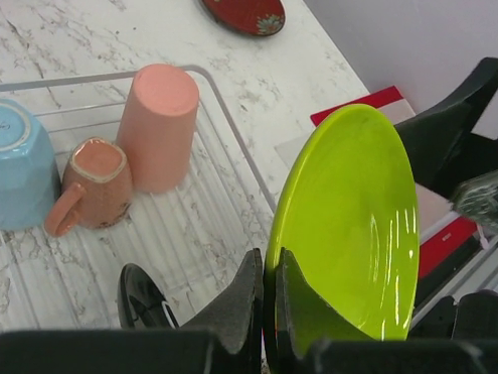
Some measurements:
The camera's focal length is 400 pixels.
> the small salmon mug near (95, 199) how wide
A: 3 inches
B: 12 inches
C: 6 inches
A
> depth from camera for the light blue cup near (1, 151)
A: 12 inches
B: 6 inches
A
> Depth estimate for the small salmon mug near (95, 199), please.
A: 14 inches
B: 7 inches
A
